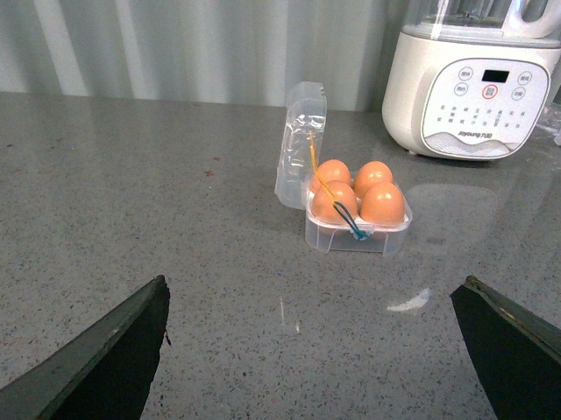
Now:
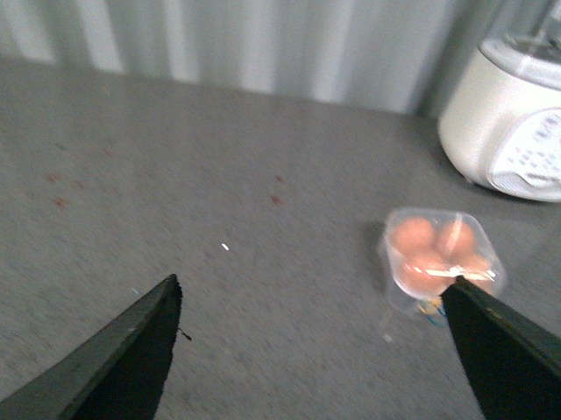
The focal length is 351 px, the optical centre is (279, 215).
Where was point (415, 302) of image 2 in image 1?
[329, 235]
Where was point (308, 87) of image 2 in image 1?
[263, 95]
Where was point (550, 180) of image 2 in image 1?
[481, 136]
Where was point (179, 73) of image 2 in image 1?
[140, 92]
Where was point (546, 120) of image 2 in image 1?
[461, 73]
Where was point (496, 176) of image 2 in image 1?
[429, 137]
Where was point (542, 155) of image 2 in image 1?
[466, 109]
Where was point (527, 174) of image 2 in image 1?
[458, 132]
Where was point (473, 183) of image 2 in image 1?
[416, 154]
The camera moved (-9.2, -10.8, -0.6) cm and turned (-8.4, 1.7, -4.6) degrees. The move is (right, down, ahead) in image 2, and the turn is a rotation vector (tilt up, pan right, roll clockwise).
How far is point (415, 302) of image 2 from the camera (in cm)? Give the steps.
Match in image 1: (329, 235)
Lens distortion: small
Corrected for the turn = (329, 235) rotated by (8.4, -1.7, 4.6) degrees = (319, 187)
Disparity in y = 187 - 302 = -115 px
Pixels from centre = 187 - 215 = -28 px
Depth = (focal length * move down - pixels from centre * move ahead) / disparity = (351 * (-10.8) - (-28) * (-0.6)) / (-115) = (-3790.8 - 16.8) / (-115) = -3807.6 / (-115) = 33.1 cm
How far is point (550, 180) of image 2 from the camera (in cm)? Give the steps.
Match in image 1: (481, 136)
Lens distortion: small
Corrected for the turn = (481, 136) rotated by (8.4, -1.7, 4.6) degrees = (483, 98)
Disparity in y = 98 - 180 = -82 px
Pixels from centre = 98 - 215 = -117 px
Depth = (focal length * move down - pixels from centre * move ahead) / disparity = (351 * (-10.8) - (-117) * (-0.6)) / (-82) = (-3790.8 - 70.2) / (-82) = -3861 / (-82) = 47.1 cm
